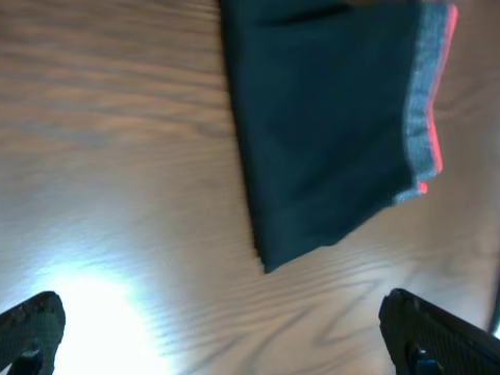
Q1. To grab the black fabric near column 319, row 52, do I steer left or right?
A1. right

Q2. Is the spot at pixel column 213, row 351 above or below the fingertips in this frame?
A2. below

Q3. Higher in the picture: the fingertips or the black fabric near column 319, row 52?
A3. the black fabric near column 319, row 52

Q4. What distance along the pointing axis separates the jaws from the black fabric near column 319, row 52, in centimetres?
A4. 22.5

